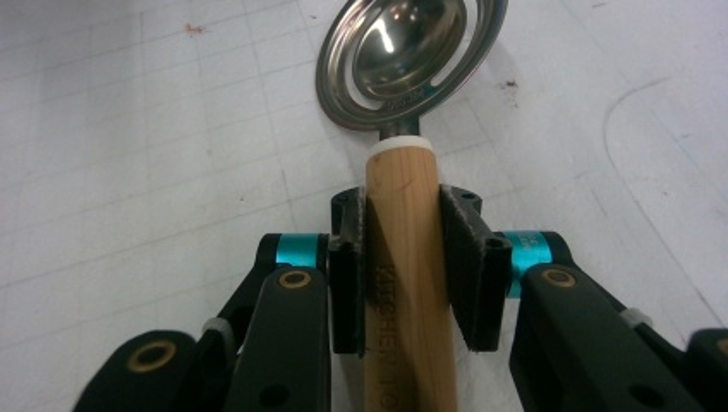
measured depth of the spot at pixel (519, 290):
0.072 meters
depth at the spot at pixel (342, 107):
0.127 meters
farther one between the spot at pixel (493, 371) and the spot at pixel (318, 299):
the spot at pixel (493, 371)
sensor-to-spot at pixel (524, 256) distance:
0.072 meters
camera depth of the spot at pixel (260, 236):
0.121 meters
